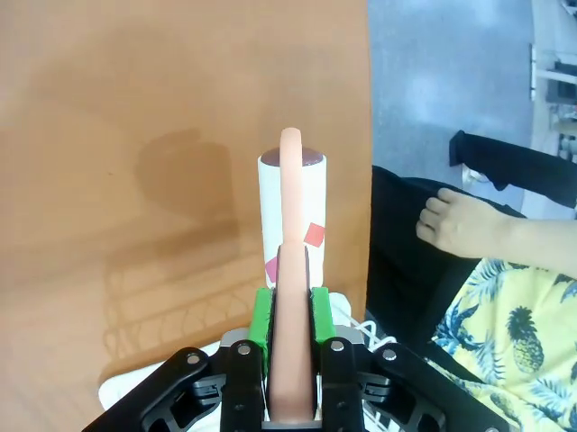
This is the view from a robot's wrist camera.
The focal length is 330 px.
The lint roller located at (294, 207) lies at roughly 6.8 inches from the camera.
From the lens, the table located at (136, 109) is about 8.4 inches away.
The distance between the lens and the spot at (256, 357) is 3.9 inches.
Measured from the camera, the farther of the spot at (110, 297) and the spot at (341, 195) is the spot at (341, 195).
